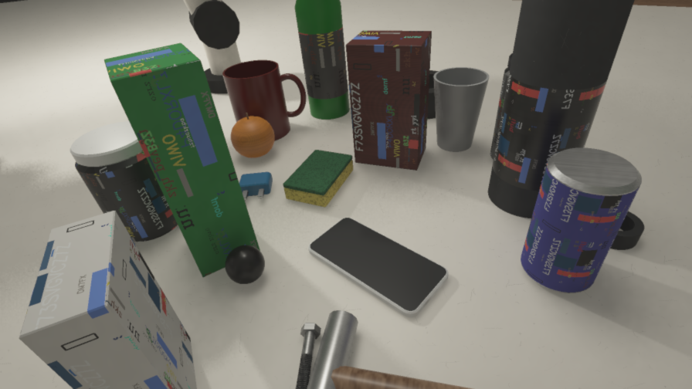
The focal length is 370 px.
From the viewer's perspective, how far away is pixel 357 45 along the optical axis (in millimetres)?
454

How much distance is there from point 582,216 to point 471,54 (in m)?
0.73

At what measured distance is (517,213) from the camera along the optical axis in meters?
0.44

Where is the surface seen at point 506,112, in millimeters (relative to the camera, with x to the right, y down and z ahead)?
(171, -88, 397)

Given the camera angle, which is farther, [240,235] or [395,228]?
[395,228]

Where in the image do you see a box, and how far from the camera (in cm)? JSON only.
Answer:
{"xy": [105, 312], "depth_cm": 18.9}

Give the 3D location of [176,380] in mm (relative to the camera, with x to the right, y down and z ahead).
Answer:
(-117, 129, 258)

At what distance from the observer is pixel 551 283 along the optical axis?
1.131ft

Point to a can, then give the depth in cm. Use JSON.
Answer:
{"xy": [578, 217], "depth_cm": 29.6}

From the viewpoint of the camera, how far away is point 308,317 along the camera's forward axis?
35.1cm

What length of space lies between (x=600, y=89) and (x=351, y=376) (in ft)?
1.10

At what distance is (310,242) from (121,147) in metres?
0.23

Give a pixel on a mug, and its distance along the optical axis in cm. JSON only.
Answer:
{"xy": [262, 93], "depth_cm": 58.7}

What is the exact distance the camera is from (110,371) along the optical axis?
0.690 feet

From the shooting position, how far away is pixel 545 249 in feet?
1.09

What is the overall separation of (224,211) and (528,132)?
318mm

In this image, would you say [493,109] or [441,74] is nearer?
[441,74]

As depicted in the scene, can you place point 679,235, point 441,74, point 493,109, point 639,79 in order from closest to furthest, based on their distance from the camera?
point 679,235
point 441,74
point 493,109
point 639,79

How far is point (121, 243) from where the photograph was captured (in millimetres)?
242

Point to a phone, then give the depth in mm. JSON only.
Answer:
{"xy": [380, 265], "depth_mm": 384}

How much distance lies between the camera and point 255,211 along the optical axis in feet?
1.60
